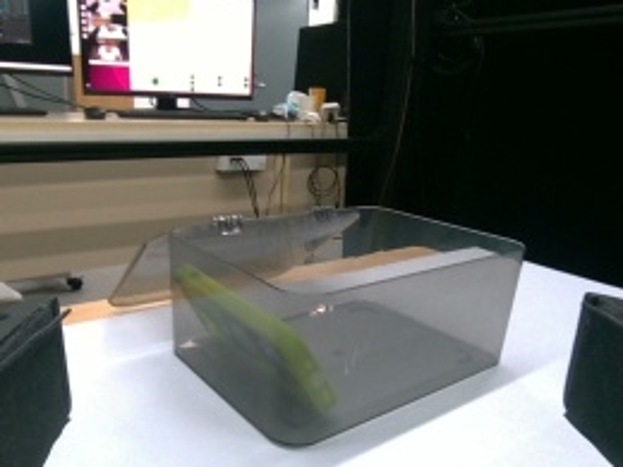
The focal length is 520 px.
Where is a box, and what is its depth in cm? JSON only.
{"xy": [351, 319], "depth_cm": 29.1}
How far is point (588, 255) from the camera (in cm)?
132.4
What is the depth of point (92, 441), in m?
0.301
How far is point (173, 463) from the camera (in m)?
0.287
